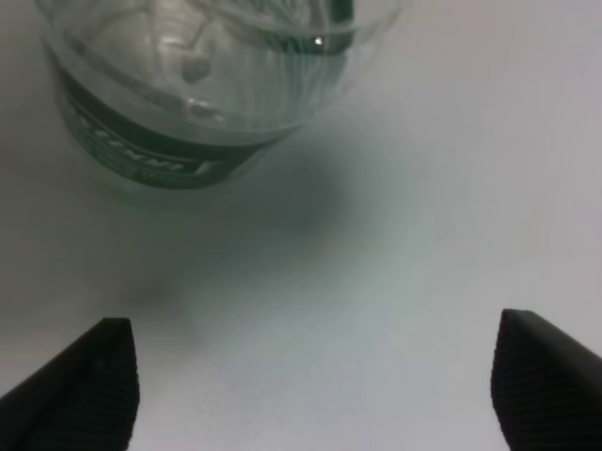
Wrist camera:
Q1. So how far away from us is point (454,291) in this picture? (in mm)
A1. It's 194 mm away.

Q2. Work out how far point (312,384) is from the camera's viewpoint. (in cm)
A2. Somewhere near 17.1 cm.

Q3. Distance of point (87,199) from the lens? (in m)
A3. The camera is 0.157 m from point (87,199).

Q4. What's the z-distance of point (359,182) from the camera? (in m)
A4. Approximately 0.186 m.

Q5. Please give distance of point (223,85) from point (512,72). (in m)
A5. It's about 0.112 m.

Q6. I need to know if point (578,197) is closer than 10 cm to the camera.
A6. no

